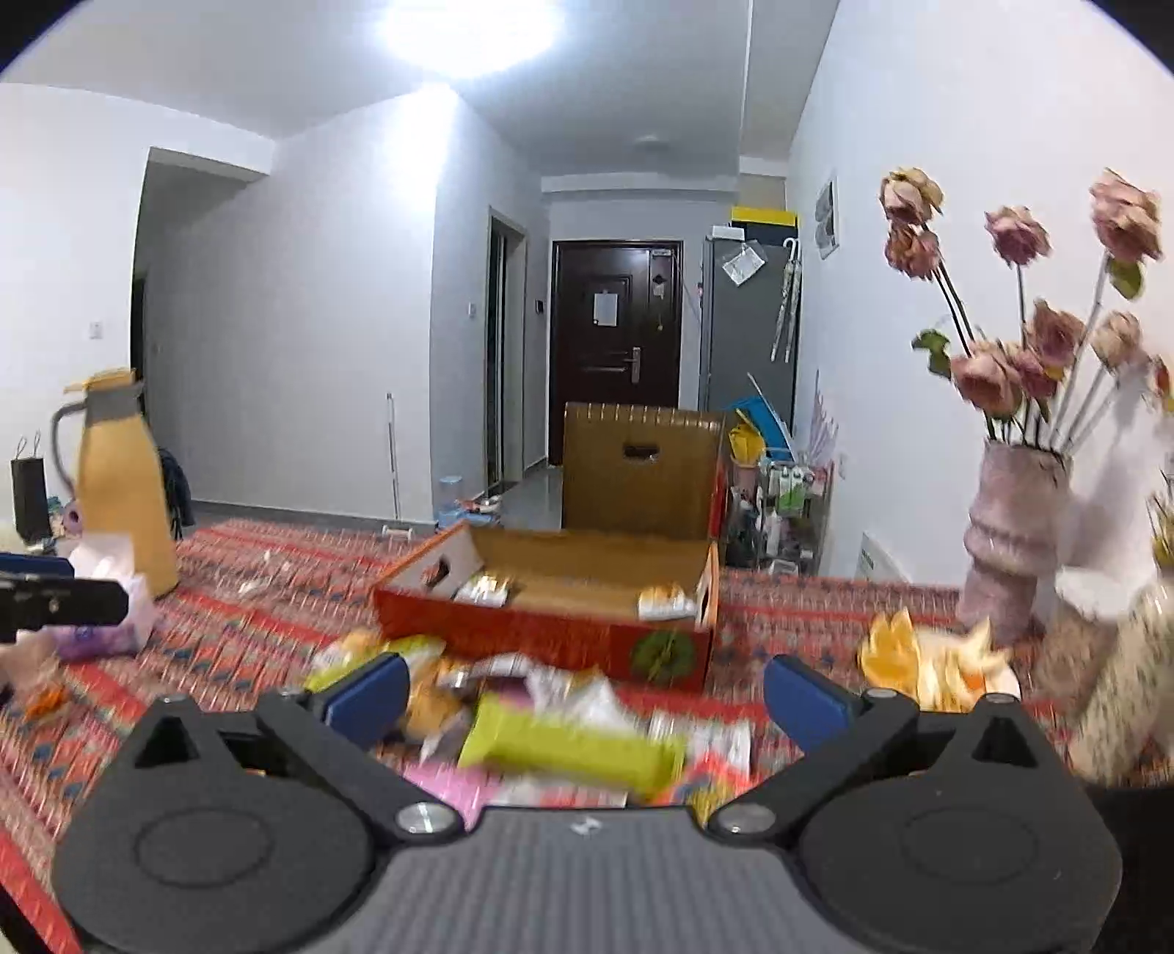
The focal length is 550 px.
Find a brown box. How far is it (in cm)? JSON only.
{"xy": [642, 472], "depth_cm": 130.7}
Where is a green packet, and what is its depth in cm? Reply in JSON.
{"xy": [515, 740], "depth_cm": 33.5}
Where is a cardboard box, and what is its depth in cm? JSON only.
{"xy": [569, 614], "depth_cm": 46.1}
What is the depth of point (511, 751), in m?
0.329
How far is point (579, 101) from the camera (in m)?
2.622
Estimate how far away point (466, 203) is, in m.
2.843
